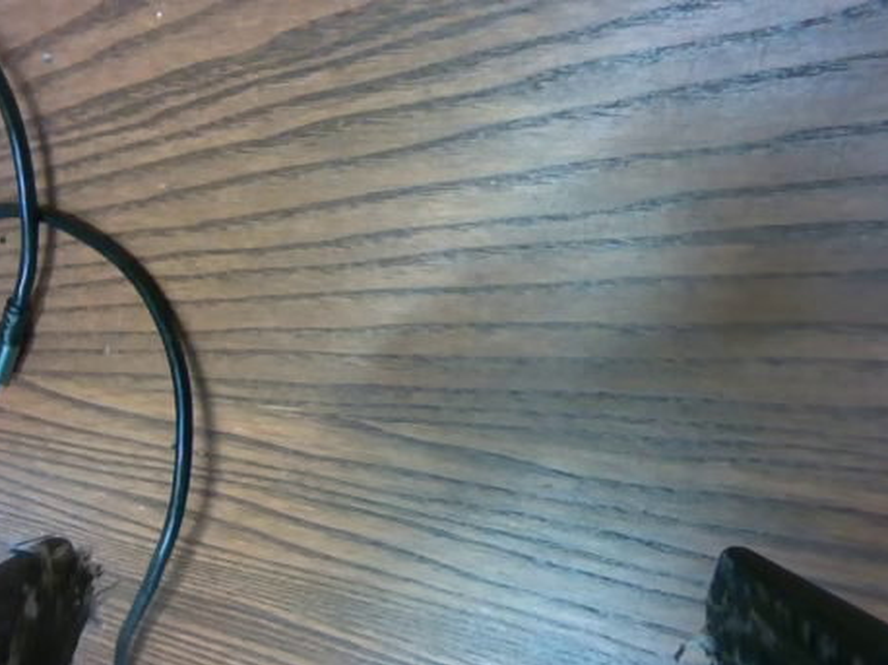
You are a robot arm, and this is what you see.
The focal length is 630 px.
lateral offset of the small plug at (10, 338) from the gripper fingers?
Measured left/right from the fingertips, the small plug at (10, 338) sits 5.5 inches to the left.
Distance from the jaw tips to the small plug at (10, 338) along the approach axis?
The forward offset of the small plug at (10, 338) from the gripper's fingertips along the approach axis is 5.0 inches.
